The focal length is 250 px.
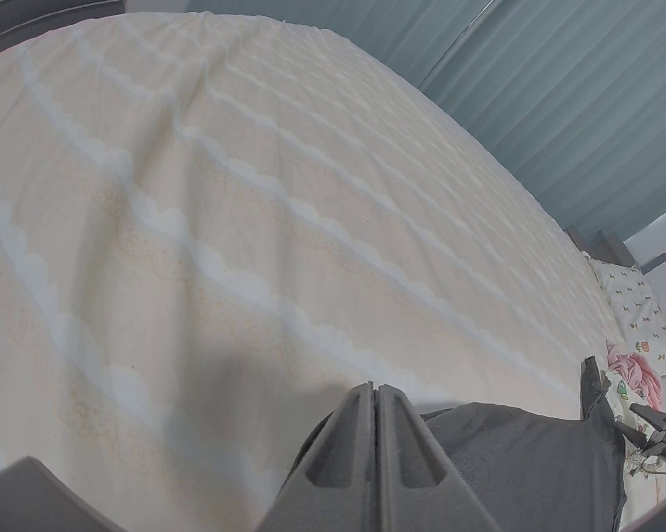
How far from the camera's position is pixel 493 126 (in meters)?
1.03

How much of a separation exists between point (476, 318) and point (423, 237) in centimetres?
9.9

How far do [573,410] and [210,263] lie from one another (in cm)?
44.4

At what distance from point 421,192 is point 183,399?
31.3 cm

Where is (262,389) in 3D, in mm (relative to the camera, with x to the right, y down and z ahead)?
(-35, 59, 113)

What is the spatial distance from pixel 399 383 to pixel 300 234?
0.12 m

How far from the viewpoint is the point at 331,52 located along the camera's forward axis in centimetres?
54.3

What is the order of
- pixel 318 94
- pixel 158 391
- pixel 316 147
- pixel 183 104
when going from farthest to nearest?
pixel 318 94
pixel 316 147
pixel 183 104
pixel 158 391

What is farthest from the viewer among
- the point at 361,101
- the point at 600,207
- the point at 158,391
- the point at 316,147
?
the point at 600,207

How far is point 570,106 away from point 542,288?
124.5 centimetres

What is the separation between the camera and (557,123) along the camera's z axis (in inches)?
33.69

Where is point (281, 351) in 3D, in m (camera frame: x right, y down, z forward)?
(-0.027, 0.044, 0.127)

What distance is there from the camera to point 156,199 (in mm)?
136

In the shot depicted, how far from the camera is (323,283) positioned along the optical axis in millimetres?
162

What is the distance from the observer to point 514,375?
0.647ft

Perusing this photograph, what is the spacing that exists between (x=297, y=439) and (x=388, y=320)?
96 millimetres

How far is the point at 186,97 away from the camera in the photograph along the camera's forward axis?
188 mm

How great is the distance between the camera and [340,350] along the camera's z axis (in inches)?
5.62

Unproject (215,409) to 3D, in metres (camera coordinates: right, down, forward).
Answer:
(-0.054, 0.063, 0.099)

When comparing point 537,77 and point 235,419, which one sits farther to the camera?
point 537,77

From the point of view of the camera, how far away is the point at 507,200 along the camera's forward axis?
0.54 meters

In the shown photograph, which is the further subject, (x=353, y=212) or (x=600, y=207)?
(x=600, y=207)
